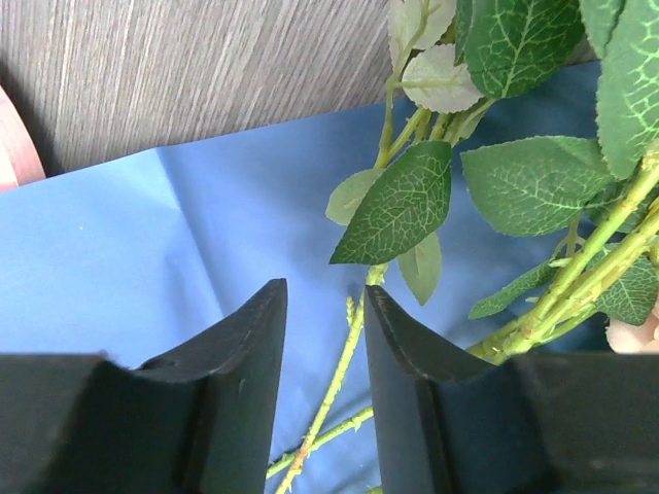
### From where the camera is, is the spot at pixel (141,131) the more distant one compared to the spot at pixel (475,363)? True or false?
True

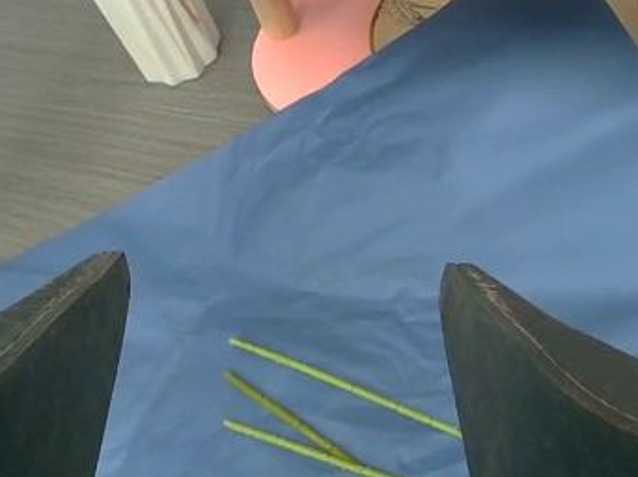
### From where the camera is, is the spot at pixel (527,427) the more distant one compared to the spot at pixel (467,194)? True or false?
False

